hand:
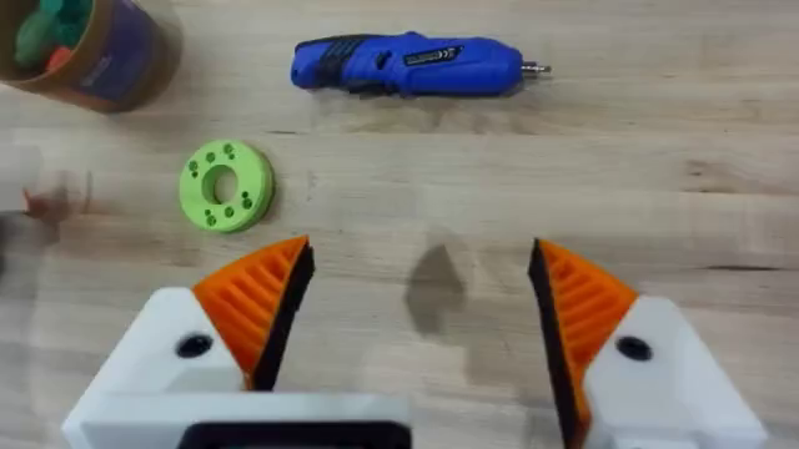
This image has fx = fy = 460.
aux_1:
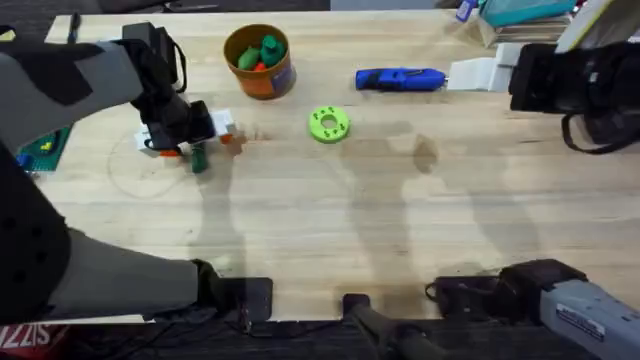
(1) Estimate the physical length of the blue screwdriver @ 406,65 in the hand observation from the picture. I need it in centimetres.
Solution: 22.7cm
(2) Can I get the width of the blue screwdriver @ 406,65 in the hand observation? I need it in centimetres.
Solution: 5.2cm
